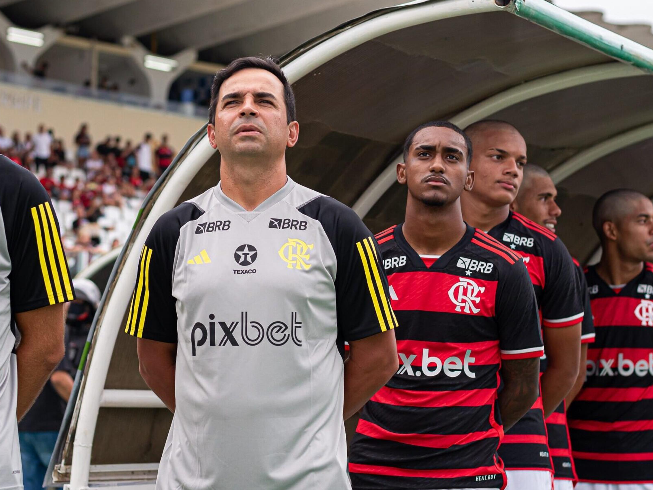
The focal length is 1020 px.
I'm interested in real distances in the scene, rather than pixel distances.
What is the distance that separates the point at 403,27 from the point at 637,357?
268 cm

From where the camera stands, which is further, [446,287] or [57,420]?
[57,420]

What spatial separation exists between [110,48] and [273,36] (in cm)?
584

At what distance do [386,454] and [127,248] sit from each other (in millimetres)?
1505

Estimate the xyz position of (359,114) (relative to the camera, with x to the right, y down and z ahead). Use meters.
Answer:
(0.18, -0.71, 5.52)

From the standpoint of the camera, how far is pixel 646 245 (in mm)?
6114

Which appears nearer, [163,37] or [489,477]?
[489,477]

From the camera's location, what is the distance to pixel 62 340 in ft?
10.8

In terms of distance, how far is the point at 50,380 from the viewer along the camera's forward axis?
7754mm

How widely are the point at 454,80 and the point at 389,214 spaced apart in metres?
1.04

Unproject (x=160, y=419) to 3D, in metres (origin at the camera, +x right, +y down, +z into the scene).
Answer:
(-0.88, 0.92, 5.32)

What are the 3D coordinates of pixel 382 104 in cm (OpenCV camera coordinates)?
(30, -76, 554)

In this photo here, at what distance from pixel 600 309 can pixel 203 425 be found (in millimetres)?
3526

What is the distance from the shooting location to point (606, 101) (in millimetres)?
6283

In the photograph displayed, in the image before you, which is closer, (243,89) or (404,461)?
(243,89)

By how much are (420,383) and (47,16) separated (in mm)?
32775

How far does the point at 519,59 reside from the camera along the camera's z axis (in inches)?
213

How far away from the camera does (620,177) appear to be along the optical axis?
7494 millimetres

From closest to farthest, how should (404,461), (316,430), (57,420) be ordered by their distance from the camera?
(316,430) < (404,461) < (57,420)

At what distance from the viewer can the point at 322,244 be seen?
11.1 ft

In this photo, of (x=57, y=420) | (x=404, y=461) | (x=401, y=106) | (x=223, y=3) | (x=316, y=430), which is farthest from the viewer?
(x=223, y=3)

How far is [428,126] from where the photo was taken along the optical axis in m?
4.53

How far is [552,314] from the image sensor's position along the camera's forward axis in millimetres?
4877
